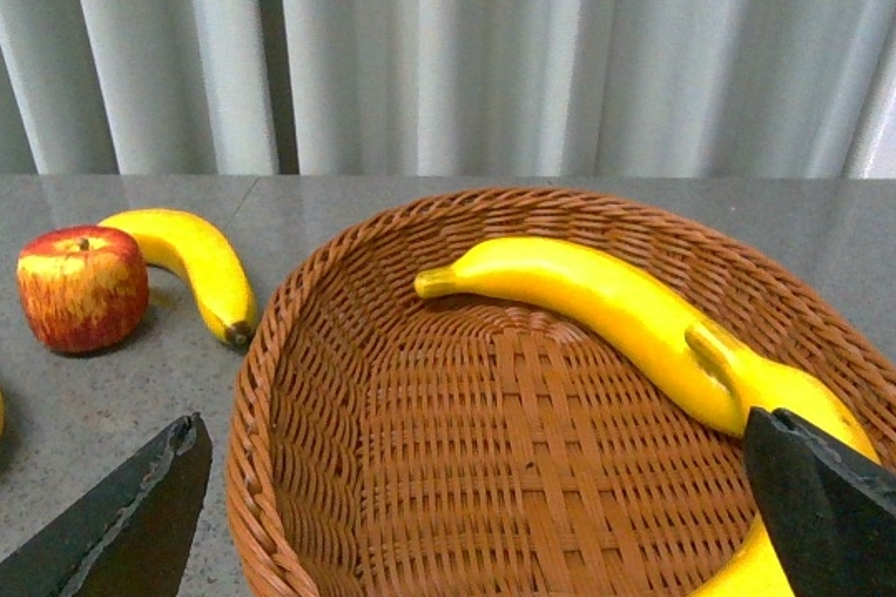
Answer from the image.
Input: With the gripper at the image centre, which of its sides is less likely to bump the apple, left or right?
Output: right
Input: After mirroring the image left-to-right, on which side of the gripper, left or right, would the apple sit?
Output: right
